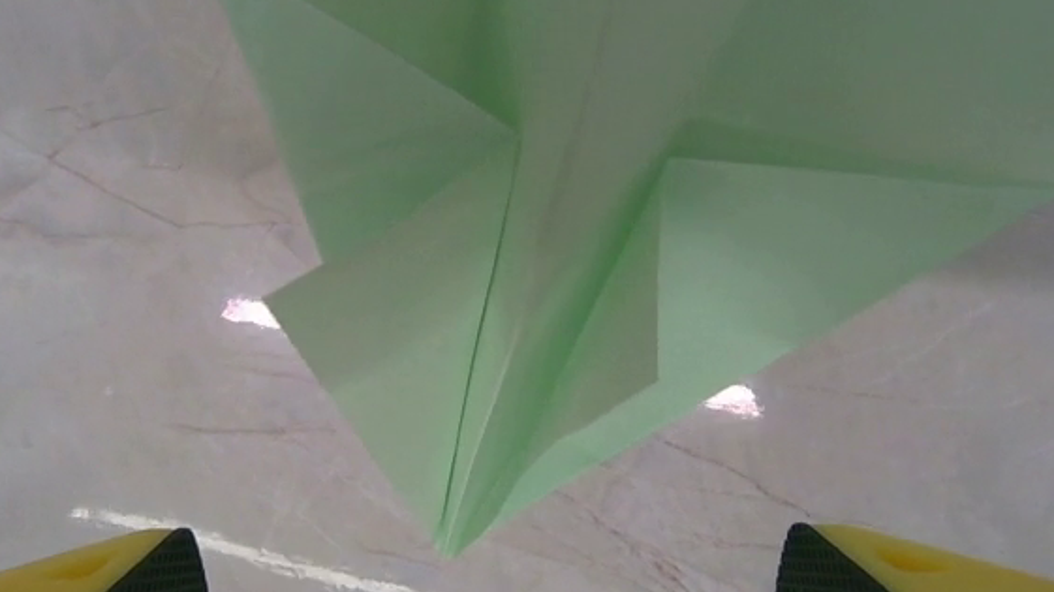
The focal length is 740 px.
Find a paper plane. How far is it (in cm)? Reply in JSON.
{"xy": [562, 209], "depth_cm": 13.2}
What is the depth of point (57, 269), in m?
0.16
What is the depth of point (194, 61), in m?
0.14
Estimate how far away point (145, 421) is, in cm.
17.3
